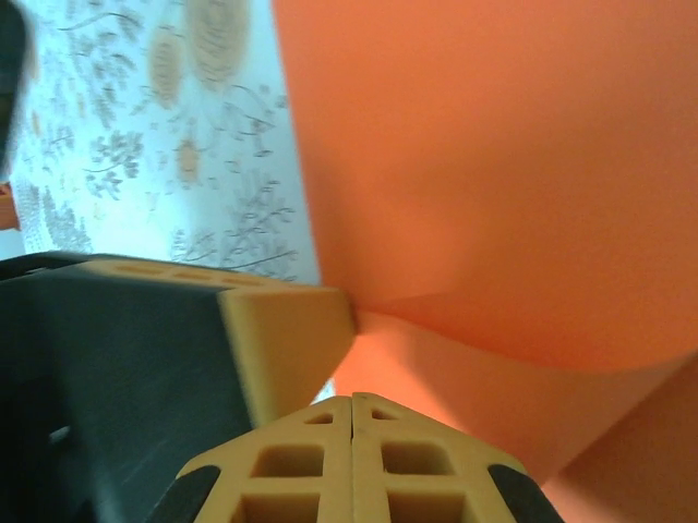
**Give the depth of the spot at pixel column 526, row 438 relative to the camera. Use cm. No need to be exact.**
I'd estimate 9cm.

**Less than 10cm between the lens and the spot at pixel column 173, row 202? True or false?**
False

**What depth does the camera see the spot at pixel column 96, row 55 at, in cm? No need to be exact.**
Close to 22cm.

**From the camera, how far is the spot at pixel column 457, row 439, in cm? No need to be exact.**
7cm, roughly.

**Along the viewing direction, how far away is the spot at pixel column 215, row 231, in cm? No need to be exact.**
Looks like 16cm.

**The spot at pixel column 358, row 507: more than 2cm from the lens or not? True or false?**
True

